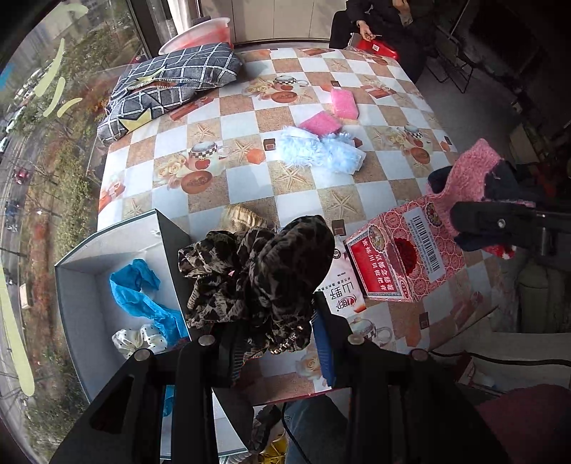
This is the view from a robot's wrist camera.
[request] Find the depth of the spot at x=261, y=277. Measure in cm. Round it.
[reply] About 7 cm.
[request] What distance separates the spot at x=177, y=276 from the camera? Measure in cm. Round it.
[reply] Roughly 20 cm.
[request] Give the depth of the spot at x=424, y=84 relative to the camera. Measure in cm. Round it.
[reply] 118 cm, roughly.
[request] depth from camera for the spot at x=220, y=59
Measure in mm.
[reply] 297 mm or so.
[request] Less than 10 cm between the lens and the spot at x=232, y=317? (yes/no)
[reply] Yes
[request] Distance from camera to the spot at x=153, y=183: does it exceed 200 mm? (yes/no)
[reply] Yes
